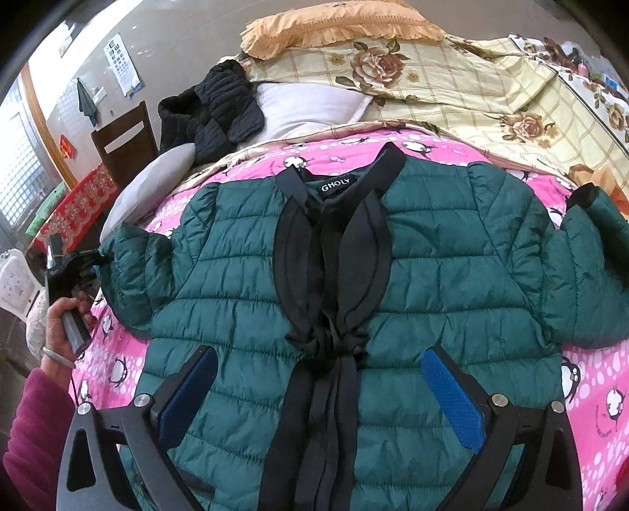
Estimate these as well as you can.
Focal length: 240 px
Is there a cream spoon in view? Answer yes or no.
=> No.
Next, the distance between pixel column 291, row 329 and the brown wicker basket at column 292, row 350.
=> I'd need a view that shows the brown wicker basket, and this one doesn't.
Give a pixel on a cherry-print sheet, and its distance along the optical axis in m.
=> I can't answer that: there isn't a cherry-print sheet in the photo.
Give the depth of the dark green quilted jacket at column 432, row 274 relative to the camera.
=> 0.211 m.
